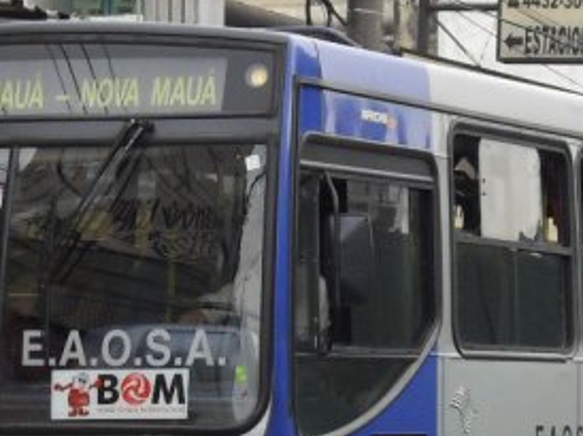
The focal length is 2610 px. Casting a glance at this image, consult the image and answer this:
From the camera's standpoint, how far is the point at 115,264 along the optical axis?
10524mm

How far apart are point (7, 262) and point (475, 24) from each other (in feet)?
128

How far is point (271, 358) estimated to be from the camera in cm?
1027

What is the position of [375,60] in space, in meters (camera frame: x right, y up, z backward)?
(0.37, 0.69, -11.44)

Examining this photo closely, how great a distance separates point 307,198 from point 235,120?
1.43 feet

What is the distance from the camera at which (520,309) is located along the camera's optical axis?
1241cm

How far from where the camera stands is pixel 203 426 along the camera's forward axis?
1023cm

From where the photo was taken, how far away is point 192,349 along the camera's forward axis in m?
10.3

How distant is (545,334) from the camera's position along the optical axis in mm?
12633

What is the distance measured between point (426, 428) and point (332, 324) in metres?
0.97

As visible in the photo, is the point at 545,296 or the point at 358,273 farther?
the point at 545,296

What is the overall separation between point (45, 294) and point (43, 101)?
85 centimetres

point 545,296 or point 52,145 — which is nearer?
point 52,145

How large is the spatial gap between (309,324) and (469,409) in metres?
1.57

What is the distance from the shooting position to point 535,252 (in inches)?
496

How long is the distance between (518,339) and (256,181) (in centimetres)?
235

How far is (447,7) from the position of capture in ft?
86.6

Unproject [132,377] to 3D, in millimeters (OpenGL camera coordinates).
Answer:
(-628, -632, -10334)

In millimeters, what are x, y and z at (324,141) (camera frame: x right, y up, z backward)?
(137, 319, -10852)

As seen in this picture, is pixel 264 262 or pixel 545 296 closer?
pixel 264 262

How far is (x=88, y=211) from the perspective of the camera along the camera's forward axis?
10.6 m
